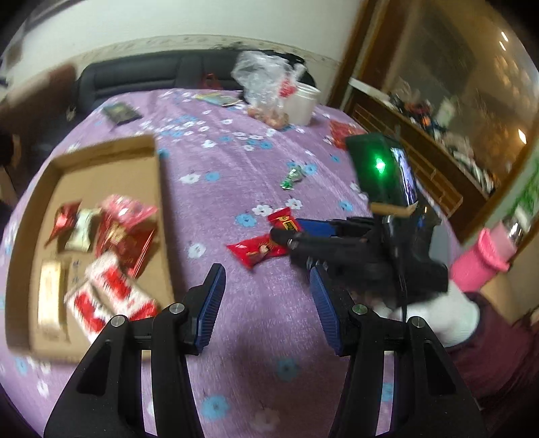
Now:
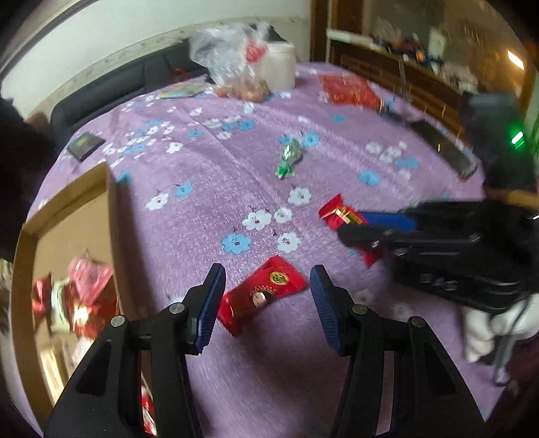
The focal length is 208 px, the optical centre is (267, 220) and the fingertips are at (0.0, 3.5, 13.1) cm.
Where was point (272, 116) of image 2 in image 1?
[286, 144]
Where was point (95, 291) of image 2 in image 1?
[137, 219]
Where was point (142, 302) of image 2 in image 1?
[168, 242]
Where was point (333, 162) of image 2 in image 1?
[322, 188]
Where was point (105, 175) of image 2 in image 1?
[153, 146]
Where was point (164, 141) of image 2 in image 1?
[200, 136]
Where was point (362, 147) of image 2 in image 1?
[347, 184]
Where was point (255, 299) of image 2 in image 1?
[258, 250]
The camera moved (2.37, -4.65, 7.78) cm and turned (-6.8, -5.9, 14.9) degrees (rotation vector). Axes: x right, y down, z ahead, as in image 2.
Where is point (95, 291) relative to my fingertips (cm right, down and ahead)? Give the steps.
Match in image 1: (137, 219)
Lens distortion: too large to triangulate
Depth ≈ 11.2 cm
Right of the camera ≈ -13.2 cm
Down from the camera ≈ 5.4 cm
From the fingertips = (right, down, depth) - fingertips = (-13.2, 5.4, 11.2) - (0.0, 3.5, 13.1) = (-13.2, 1.9, -1.9) cm
Is that point where the fingertips would close? no
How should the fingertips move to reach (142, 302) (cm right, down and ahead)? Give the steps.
Match in image 1: (168, 242)
Lens distortion: too large to triangulate
Depth ≈ 14.2 cm
Right of the camera ≈ -10.4 cm
Down from the camera ≈ 6.9 cm
From the fingertips = (right, down, depth) - fingertips = (-10.4, 6.9, 14.2) - (0.0, 3.5, 13.1) = (-10.4, 3.4, 1.1) cm
Is that point where the fingertips would close? no
